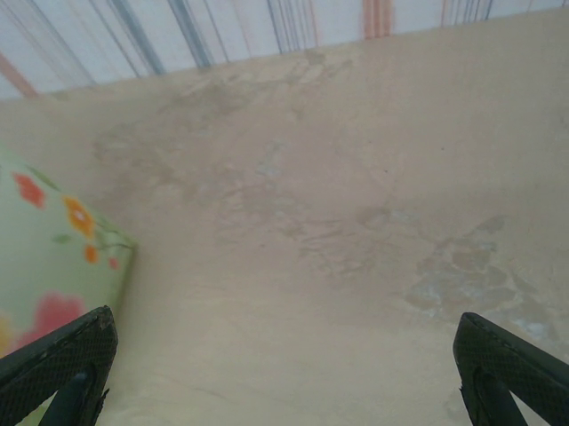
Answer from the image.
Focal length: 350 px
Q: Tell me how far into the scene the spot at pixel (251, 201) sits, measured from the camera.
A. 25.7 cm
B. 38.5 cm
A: B.
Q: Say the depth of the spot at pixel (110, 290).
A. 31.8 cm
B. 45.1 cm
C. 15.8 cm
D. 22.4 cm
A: A.
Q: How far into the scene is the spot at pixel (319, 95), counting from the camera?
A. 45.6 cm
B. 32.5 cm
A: A.
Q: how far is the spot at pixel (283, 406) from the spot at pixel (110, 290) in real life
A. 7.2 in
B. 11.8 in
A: A.
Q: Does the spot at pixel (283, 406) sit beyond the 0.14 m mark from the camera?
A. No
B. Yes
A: B.
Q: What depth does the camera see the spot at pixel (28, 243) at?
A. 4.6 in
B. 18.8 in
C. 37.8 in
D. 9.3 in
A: D.
